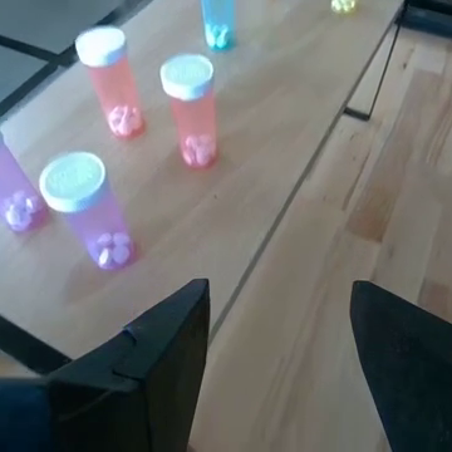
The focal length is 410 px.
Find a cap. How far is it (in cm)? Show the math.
Position in the image: (186, 70)
Opposite edges: (161, 77), (212, 77)
Size in pixels = 212 − 161 = 51 px
True size ≈ 2.5 cm
Depth = focal length × true size / size in pixels = 410 × 2.5 / 51 = 20.1 cm
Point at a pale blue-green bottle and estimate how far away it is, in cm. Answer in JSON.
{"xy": [219, 19], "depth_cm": 29.8}
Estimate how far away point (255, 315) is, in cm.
34.8
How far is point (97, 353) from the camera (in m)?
0.065
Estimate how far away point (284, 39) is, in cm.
31.9
